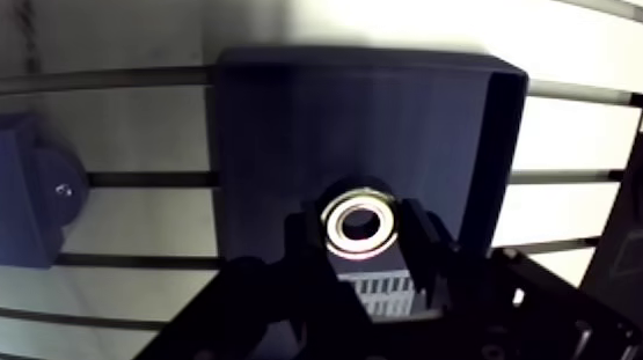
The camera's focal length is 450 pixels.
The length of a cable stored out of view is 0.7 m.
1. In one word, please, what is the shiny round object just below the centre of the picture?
Bearing
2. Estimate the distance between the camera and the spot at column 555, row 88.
21.1 centimeters
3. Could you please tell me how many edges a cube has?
A cube has twelve edges.
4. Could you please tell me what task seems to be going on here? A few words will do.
Handling a metal ring with a gripper
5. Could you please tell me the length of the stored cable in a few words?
0.7 m
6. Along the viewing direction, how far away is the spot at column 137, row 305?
23.4 centimeters
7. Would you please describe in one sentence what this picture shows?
A wrist-camera view shows dark gripper fingers around a shiny metal ring above a dark square tray, on a light surface crossed by dark slots.
